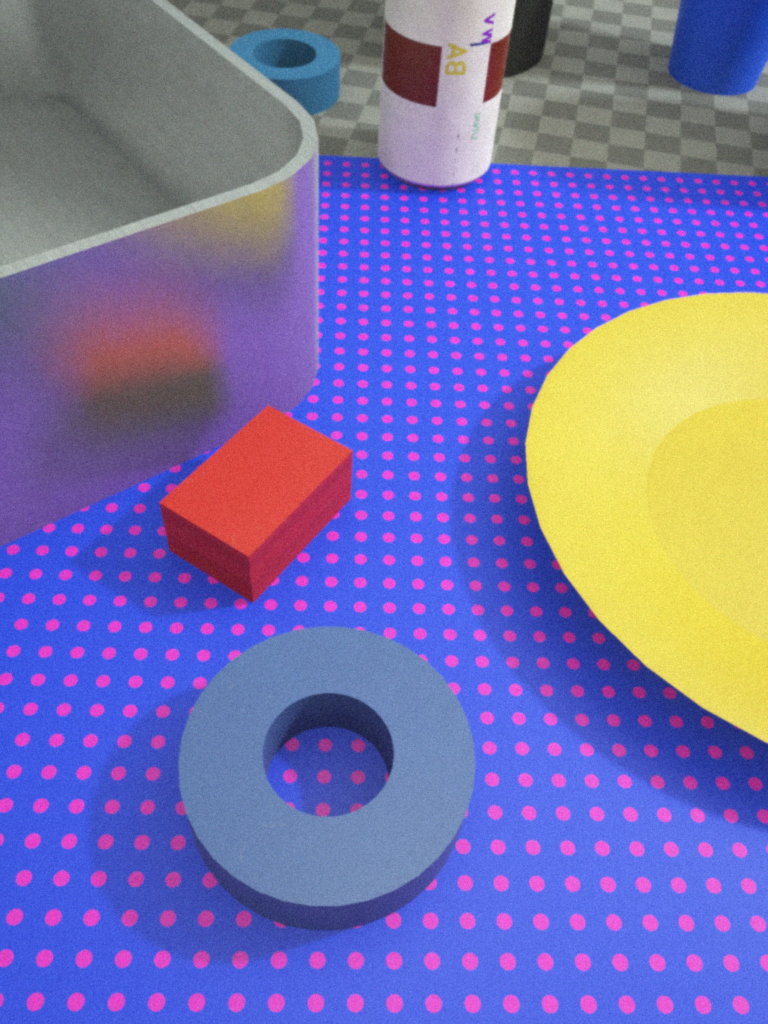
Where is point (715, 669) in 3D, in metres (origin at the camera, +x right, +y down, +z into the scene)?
(0.090, 0.043, 0.249)

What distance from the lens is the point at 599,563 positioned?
0.880ft

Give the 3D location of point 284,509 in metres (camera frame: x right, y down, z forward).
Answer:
(-0.029, -0.001, 0.265)

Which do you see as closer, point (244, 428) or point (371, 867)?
point (371, 867)

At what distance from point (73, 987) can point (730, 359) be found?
28.9cm

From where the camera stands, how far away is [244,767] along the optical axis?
219mm

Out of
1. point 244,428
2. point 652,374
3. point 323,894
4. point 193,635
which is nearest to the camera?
point 323,894

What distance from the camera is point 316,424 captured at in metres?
0.32

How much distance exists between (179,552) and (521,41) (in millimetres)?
358

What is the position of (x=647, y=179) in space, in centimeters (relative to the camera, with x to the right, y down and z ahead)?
(12.5, -15.8, 43.5)

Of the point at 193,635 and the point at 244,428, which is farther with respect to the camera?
the point at 244,428

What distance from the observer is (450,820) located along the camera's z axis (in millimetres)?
213

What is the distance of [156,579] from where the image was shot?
0.28m

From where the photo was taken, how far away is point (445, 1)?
13.88 inches

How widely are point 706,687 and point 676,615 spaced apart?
2.8cm

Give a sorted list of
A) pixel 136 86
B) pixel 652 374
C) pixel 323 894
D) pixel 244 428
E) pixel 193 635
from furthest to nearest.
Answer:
pixel 136 86
pixel 652 374
pixel 244 428
pixel 193 635
pixel 323 894

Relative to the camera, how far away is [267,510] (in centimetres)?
26.4

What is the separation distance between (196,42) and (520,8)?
229mm

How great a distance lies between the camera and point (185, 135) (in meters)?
0.35

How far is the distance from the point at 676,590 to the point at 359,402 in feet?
0.42

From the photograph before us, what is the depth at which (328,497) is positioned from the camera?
0.28 m

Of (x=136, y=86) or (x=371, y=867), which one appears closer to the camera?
(x=371, y=867)

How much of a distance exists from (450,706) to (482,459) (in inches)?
4.21
